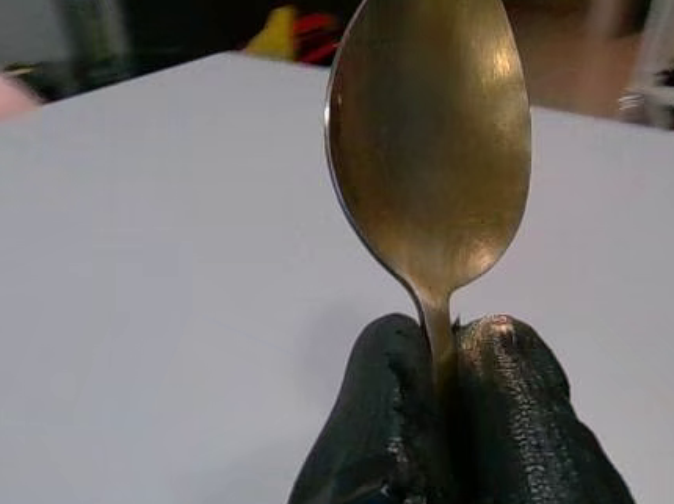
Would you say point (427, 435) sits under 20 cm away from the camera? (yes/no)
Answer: yes
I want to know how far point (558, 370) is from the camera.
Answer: approx. 8.1 cm
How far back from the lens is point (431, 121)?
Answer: approx. 11.5 cm
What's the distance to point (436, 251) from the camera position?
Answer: approx. 11.1 cm
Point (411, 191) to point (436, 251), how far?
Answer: approx. 1.1 cm
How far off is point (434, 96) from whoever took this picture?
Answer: approx. 11.6 cm
